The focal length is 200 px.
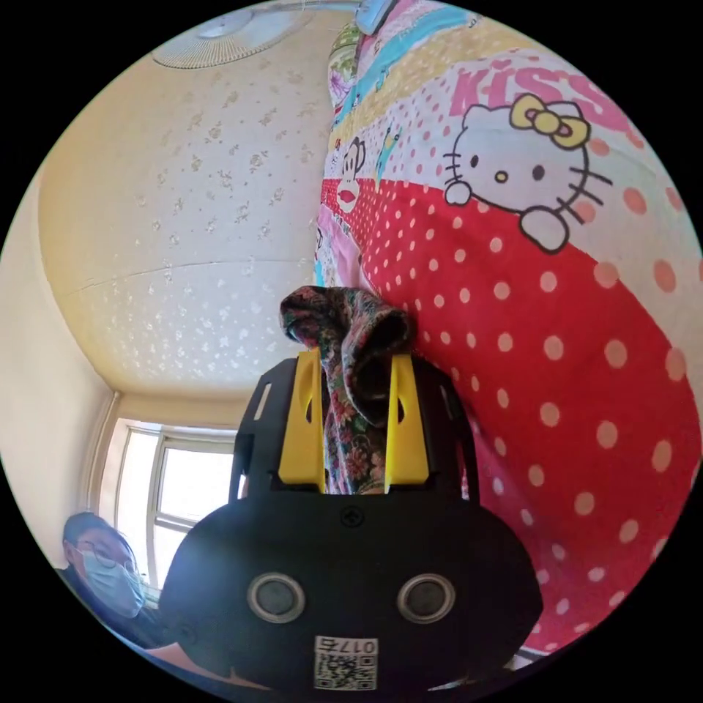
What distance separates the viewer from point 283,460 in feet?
0.207

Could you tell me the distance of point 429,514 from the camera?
0.143 feet

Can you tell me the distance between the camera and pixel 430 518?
4.3cm

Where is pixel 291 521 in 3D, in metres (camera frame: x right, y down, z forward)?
(-0.016, 0.043, 0.042)

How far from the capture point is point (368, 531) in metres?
0.041

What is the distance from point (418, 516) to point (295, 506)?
33 mm

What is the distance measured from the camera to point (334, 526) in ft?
0.137

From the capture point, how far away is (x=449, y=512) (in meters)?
0.043

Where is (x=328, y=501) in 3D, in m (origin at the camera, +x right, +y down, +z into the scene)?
(-0.006, 0.039, 0.047)

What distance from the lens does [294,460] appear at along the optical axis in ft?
0.208

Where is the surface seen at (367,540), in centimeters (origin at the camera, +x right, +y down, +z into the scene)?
(0.4, 4.5, 3.9)

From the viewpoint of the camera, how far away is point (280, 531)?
0.040 metres

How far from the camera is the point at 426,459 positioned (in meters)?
0.063
